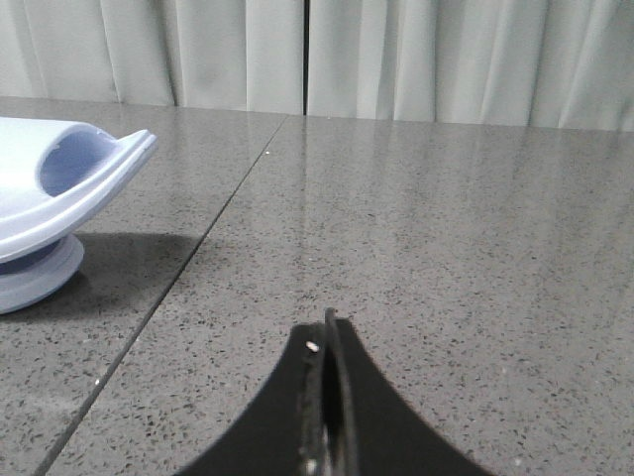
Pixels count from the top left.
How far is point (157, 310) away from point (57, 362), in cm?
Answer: 5.5
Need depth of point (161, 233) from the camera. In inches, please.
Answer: 14.2
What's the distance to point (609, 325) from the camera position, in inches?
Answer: 10.9
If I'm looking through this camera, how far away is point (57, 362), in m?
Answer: 0.237
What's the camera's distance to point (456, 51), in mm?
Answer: 688
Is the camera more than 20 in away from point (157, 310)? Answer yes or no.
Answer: No.
